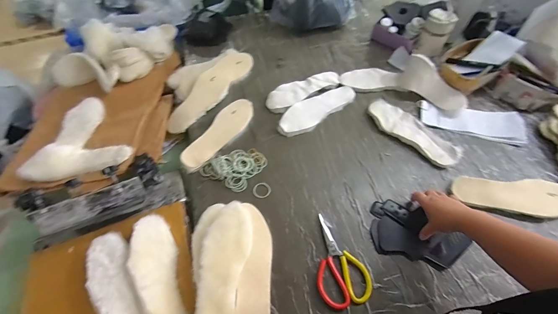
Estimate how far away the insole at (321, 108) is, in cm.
80.2
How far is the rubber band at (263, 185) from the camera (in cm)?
66.9
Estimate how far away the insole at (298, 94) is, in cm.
84.5
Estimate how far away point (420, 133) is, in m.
0.736
